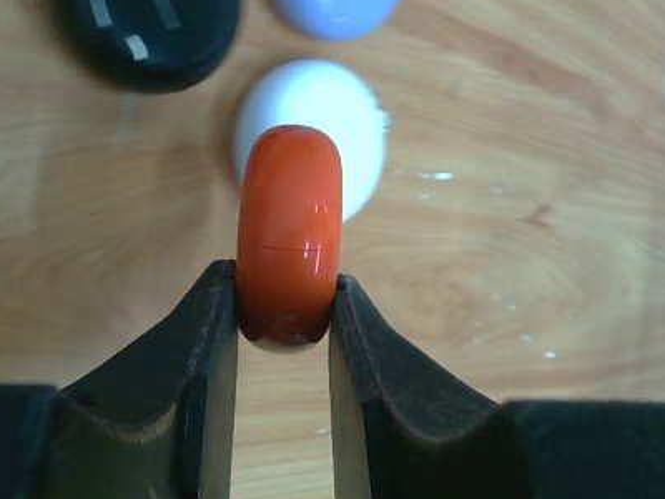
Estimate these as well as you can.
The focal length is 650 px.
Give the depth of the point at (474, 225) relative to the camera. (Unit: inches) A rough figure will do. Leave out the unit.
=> 11
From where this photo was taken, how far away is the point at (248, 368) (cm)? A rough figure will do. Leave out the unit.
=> 20
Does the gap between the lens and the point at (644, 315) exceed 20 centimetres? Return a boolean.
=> True
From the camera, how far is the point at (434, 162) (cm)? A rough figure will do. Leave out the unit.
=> 25
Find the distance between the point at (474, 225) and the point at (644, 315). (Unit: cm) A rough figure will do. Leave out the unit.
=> 19
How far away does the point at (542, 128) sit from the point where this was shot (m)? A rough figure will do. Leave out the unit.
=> 0.30
